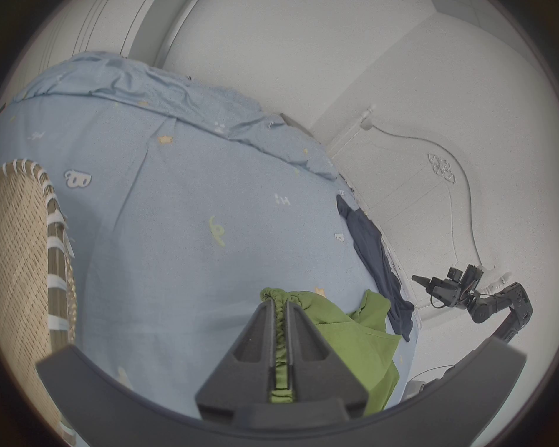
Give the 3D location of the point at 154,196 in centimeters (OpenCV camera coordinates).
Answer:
(-18.3, -4.0, 18.3)

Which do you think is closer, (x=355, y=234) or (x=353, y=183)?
(x=355, y=234)

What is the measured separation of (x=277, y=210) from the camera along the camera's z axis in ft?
1.143

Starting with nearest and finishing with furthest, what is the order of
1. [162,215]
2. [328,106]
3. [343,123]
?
[162,215], [343,123], [328,106]

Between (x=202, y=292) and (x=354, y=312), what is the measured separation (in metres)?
0.316

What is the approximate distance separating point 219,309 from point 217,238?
99mm

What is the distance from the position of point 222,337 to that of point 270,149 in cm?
52.9

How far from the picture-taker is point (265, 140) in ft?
1.580

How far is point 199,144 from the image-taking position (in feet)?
1.012

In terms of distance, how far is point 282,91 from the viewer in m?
1.135

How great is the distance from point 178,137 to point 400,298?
0.898 m

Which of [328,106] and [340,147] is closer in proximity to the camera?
[340,147]

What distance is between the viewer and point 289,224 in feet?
1.138

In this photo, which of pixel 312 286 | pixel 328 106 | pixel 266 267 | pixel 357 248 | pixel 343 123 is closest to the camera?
pixel 266 267

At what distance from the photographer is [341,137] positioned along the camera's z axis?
1.116 m

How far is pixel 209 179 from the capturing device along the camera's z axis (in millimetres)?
270

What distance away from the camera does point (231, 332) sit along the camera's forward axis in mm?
154

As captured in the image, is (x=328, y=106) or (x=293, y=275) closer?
(x=293, y=275)

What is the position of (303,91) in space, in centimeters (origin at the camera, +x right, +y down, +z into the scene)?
(22.3, -125.5, 116.3)

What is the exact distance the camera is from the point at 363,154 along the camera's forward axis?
95.8 centimetres

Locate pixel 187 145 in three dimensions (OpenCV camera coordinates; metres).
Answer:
(-0.202, -0.170, 0.281)

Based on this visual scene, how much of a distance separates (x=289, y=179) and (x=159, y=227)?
393mm

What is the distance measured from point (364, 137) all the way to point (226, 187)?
1142 mm
